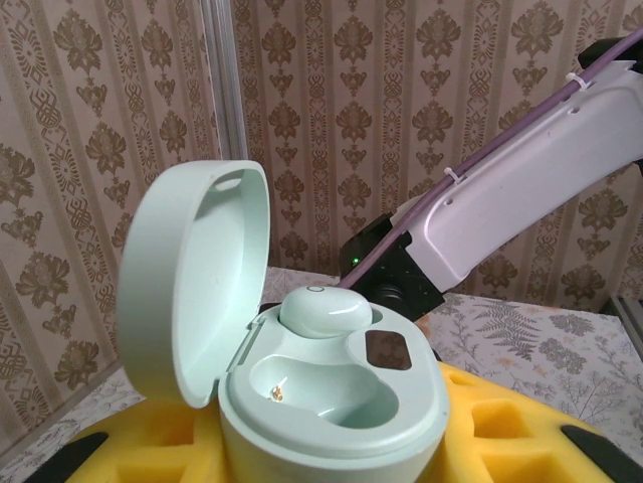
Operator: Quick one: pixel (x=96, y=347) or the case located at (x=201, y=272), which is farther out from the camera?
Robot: Pixel (x=96, y=347)
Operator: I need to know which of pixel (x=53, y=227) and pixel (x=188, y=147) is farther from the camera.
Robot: Pixel (x=188, y=147)
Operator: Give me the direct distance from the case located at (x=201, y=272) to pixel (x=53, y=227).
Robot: 20.9 inches
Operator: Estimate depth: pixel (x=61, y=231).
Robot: 19.9 inches
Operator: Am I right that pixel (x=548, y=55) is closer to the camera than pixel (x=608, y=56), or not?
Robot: No
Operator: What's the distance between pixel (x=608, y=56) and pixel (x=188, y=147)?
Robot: 25.2 inches
